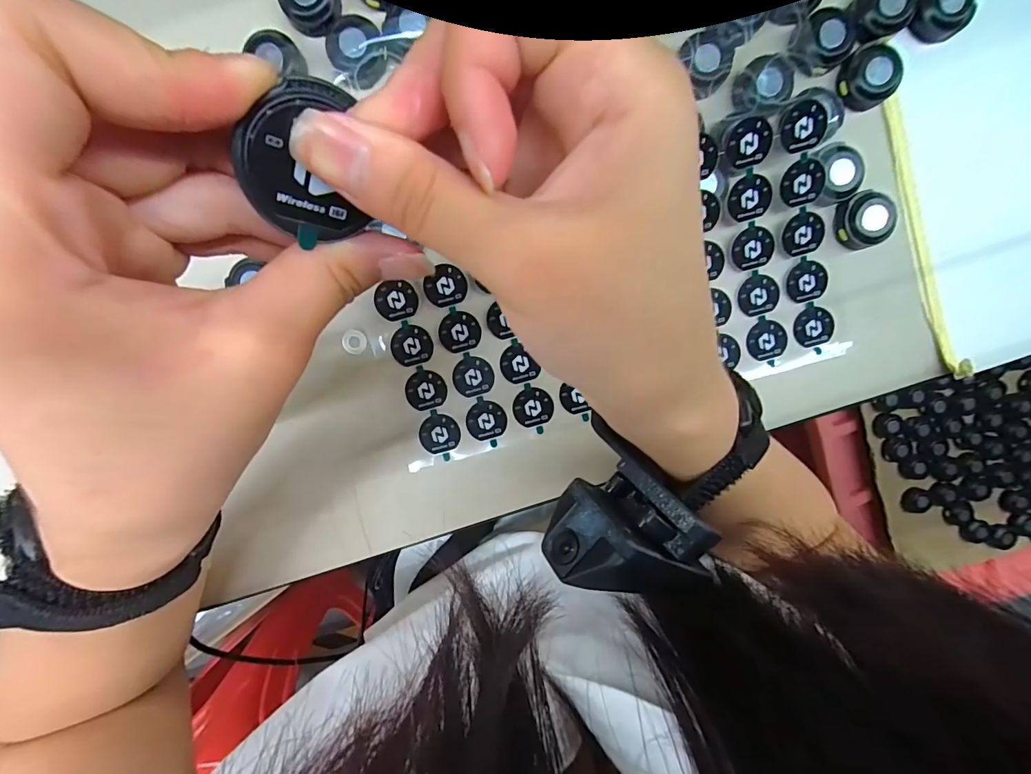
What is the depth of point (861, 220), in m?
0.243
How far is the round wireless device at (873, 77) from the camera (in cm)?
24.0
